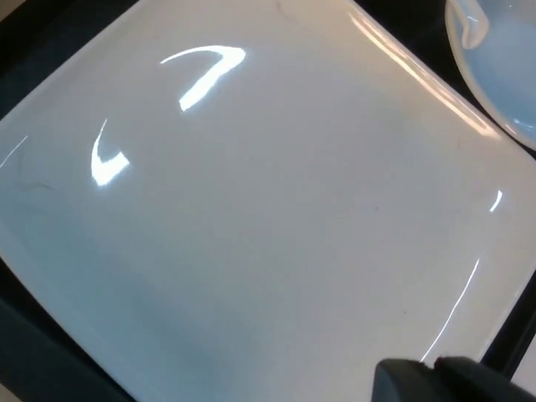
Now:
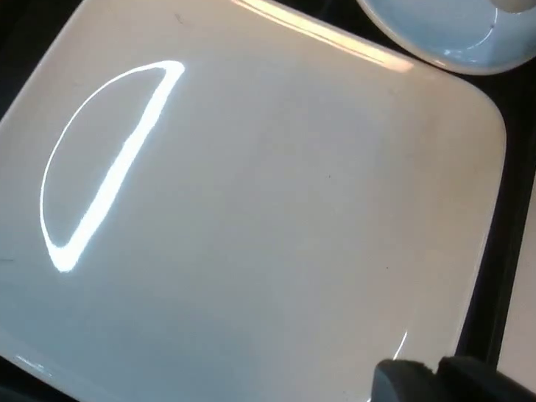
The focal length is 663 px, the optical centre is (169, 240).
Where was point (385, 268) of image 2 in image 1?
[403, 309]
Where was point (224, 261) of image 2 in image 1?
[252, 253]
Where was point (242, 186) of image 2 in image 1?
[290, 188]
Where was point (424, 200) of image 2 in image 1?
[458, 257]
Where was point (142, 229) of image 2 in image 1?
[182, 198]
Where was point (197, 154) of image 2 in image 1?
[256, 143]
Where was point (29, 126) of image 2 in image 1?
[103, 63]
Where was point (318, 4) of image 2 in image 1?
[412, 34]
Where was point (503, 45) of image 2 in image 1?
out of view
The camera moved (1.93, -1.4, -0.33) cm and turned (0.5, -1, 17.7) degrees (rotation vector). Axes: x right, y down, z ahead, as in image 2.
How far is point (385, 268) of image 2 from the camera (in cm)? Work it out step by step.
In image 1: (403, 309)
Lens distortion: small
Corrected for the turn = (403, 309) rotated by (-0.5, 1, -17.7) degrees = (427, 238)
Parallax in x = 427 - 385 = 42 px
Pixels from centre = 427 - 169 = 258 px
Depth = (focal length * move right - pixels from centre * move ahead) / parallax = (663 * 1.93 - 258 * (-0.33)) / 42 = (1279.59 - (-85.14)) / 42 = 1364.73 / 42 = 32.5 cm
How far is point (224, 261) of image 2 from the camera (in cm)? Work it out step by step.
In image 1: (252, 253)
Lens distortion: small
Corrected for the turn = (252, 253) rotated by (-0.5, 1, -17.7) degrees = (265, 231)
Parallax in x = 265 - 224 = 41 px
Pixels from centre = 265 - 169 = 96 px
Depth = (focal length * move right - pixels from centre * move ahead) / parallax = (663 * 1.93 - 96 * (-0.33)) / 41 = (1279.59 - (-31.68)) / 41 = 1311.27 / 41 = 32.0 cm
